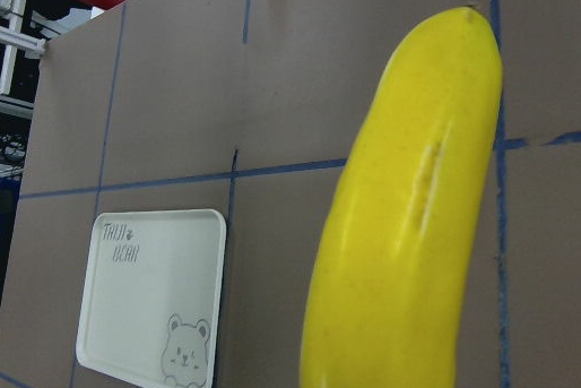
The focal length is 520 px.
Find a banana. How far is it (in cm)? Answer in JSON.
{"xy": [393, 253], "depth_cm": 13.0}
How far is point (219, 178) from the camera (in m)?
0.78
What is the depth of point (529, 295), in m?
0.47
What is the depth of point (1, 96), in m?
1.82
